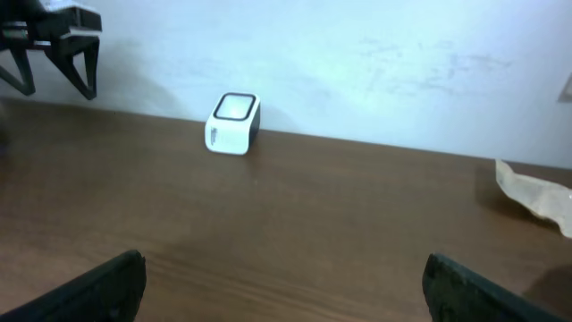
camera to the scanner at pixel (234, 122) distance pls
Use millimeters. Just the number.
557
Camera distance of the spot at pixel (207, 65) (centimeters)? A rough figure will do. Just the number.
66
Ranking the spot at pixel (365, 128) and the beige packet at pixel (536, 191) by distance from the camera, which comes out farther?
spot at pixel (365, 128)
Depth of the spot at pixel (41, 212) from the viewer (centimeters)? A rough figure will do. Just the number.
42
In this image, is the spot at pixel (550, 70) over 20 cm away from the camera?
yes
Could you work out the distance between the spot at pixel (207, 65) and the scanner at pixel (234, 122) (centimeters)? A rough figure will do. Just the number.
19
